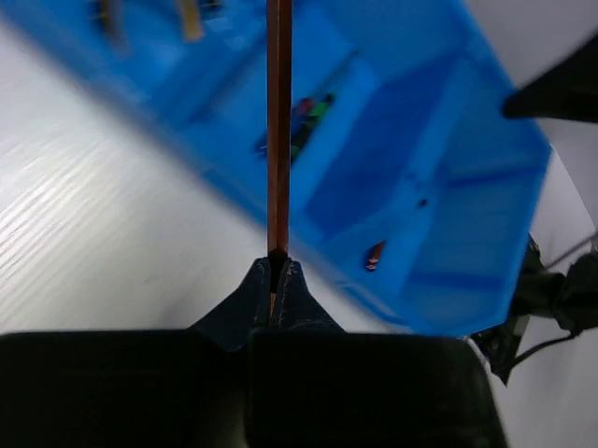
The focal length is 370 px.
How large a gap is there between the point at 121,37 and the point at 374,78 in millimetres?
253

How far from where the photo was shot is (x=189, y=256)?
11.02 inches

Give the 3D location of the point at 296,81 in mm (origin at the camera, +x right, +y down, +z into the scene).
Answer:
(4, -136, 339)

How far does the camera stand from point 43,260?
0.230 metres

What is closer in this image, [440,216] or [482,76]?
[482,76]

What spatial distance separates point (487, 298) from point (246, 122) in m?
0.264

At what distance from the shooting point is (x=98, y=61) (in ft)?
0.714

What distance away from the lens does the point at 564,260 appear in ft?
2.075

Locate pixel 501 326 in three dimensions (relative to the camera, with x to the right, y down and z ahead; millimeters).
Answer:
(286, 135, 497)

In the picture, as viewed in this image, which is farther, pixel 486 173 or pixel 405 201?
pixel 486 173

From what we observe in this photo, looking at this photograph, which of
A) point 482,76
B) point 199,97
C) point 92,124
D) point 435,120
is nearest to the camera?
point 199,97

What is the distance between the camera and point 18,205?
0.224m

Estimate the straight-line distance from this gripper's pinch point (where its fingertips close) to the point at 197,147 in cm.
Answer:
12.9

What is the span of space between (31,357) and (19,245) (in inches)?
9.42

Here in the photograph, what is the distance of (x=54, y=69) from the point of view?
0.780 ft

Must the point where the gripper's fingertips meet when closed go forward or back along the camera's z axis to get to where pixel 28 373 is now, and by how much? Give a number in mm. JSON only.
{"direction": "back", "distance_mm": 117}

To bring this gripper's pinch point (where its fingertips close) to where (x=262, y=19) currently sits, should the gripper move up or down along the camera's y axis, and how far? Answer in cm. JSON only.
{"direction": "up", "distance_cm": 13.2}

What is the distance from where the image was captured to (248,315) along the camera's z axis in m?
0.089

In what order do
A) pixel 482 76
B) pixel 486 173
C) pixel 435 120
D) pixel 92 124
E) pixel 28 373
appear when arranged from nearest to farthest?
pixel 28 373 < pixel 92 124 < pixel 435 120 < pixel 482 76 < pixel 486 173

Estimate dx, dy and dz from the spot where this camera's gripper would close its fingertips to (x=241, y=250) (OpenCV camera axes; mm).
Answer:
(-36, 2, 154)

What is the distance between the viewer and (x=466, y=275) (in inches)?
14.17

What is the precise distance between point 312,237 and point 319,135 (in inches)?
4.67

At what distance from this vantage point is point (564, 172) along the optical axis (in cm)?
65.0

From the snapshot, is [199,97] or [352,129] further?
[352,129]

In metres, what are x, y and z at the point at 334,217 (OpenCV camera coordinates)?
(0.036, -0.008, 0.304)

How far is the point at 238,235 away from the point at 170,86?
0.413 ft

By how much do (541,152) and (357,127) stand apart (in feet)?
0.645
